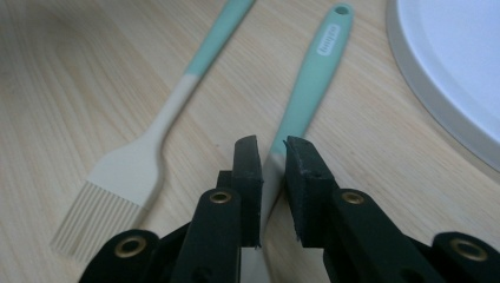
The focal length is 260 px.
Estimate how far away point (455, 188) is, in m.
0.109
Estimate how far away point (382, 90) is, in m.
0.132
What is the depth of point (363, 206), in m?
0.065
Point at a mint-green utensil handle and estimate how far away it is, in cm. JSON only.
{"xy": [322, 59], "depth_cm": 13.2}
